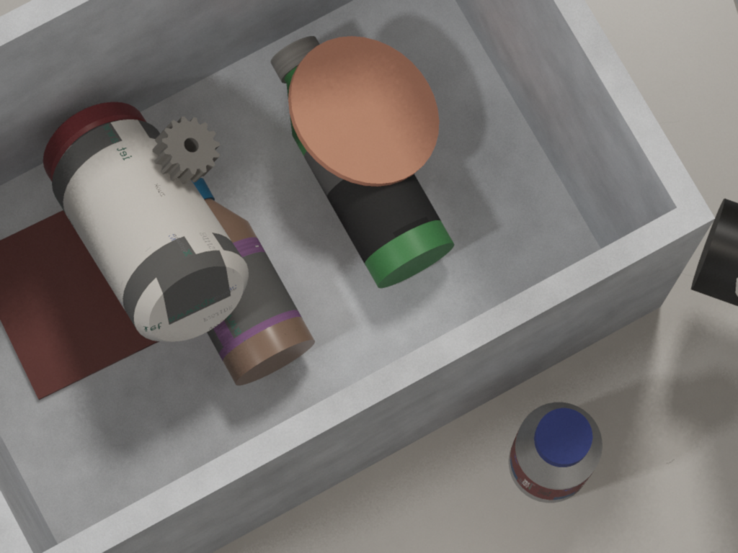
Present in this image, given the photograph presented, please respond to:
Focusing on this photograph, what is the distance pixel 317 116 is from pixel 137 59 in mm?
105

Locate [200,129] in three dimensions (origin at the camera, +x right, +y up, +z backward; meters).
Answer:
(-0.091, 0.079, -1.330)

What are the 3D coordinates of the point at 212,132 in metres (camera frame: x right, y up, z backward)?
(-0.085, 0.078, -1.332)

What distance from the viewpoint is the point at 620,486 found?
1400 mm

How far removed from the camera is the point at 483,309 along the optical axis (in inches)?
55.81

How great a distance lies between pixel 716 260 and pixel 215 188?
30.2cm

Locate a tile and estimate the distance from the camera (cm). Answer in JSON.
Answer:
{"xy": [60, 307], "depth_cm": 141.3}

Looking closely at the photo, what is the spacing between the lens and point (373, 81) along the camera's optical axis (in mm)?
1397

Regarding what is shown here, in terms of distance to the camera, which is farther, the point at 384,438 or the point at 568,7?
the point at 384,438

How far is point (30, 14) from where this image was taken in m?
1.226

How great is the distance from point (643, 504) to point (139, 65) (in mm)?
376

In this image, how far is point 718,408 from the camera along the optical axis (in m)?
1.409

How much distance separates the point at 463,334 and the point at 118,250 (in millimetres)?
218

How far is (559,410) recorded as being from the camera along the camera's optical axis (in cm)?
130.5

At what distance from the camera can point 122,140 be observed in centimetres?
134.2

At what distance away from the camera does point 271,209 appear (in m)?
1.429

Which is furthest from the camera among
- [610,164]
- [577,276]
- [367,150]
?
[367,150]

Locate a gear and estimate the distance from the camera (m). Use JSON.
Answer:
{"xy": [186, 150], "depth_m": 1.322}

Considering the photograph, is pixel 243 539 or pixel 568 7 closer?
pixel 568 7
